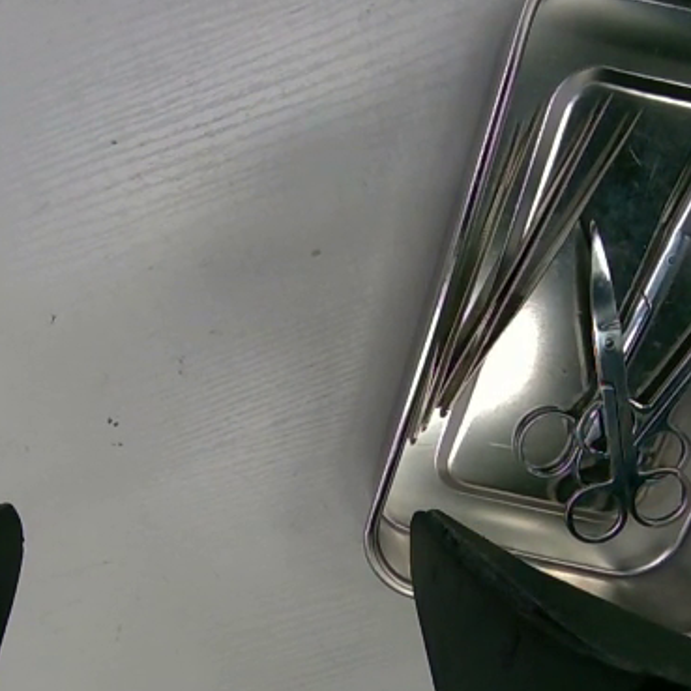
Horizontal alignment with the shiny rectangular steel tray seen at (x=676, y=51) requires moving which way, left or right? Answer in a sentence. For the shiny rectangular steel tray, it's right.
how far till the fingertips are even with the shiny rectangular steel tray
Tell me briefly. Close to 7.6 inches.
